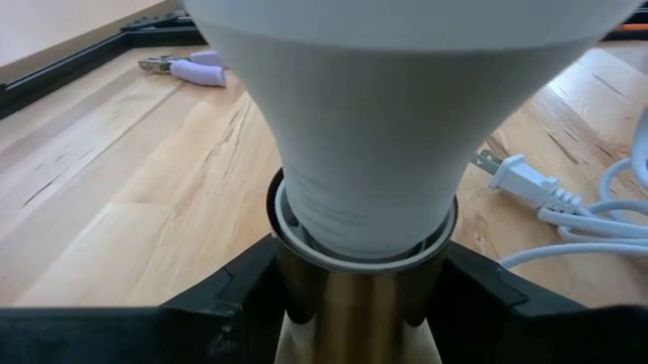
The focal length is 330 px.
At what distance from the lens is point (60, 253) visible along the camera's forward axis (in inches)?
6.65

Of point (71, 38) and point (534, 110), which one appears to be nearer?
point (534, 110)

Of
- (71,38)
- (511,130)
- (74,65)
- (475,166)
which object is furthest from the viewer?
(71,38)

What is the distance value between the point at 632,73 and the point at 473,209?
259 mm

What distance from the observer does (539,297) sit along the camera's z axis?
61 mm

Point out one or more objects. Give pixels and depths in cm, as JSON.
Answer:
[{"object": "brass-coloured socket", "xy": [356, 303], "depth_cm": 7.1}]

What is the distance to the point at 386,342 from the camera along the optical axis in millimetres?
81

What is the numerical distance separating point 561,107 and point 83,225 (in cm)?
34.2

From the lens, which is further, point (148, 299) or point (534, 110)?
point (534, 110)

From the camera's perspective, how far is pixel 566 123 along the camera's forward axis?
0.779ft

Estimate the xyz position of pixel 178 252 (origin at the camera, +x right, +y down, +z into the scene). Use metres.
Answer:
(-0.075, 0.034, 0.165)

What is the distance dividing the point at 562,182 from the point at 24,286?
285 millimetres

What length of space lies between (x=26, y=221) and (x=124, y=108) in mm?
150

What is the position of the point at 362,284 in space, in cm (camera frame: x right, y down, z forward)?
(0.7, 2.0, 6.6)

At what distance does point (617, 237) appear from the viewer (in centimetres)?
13.3

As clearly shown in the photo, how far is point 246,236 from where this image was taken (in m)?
0.171

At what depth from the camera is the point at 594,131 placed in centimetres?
22.6

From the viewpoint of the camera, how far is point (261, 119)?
27.1cm
